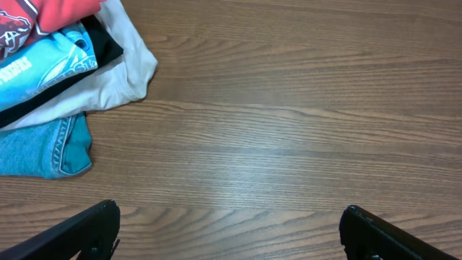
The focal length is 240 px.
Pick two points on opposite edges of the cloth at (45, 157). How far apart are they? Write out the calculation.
Real span ≈ 7.4 cm
Endpoints: (38, 126), (50, 178)
Apparent span = √((50 - 38)² + (178 - 126)²) = 53 px
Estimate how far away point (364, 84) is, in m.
0.414
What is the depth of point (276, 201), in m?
0.340
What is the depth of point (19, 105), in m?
0.285
